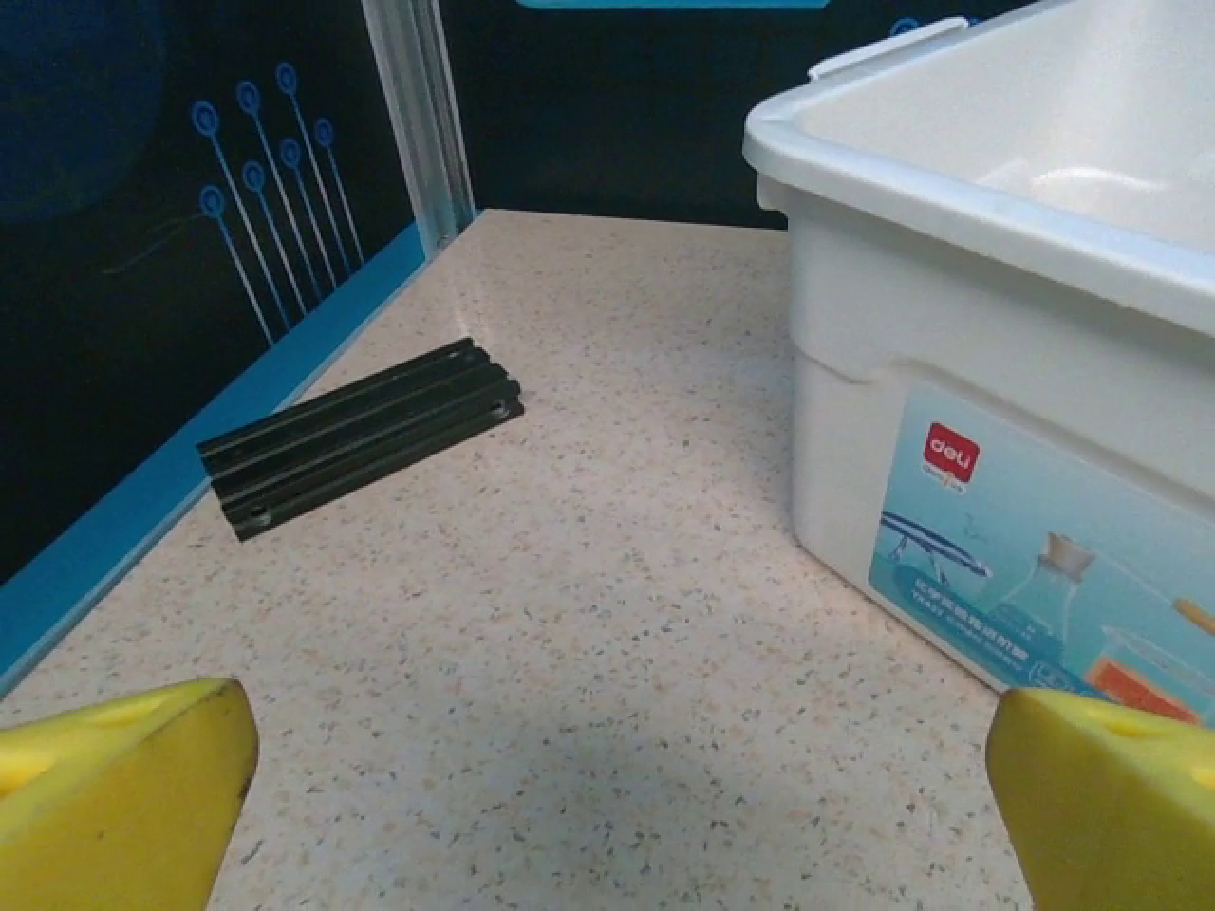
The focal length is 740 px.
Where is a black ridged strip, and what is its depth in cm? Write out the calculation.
Position in the image: (361, 437)
Edge pixels: (217, 495), (501, 368)
Size in the image = √((501 − 217)² + (495 − 368)²) = 311 px
Physical size ≈ 14.9 cm
Distance = focal length × physical size / size in the image = 740 × 14.9 / 311 = 35.5 cm
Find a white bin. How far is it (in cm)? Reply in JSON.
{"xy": [988, 380], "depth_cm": 18.4}
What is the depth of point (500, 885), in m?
0.221
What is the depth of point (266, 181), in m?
0.448
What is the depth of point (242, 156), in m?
0.426
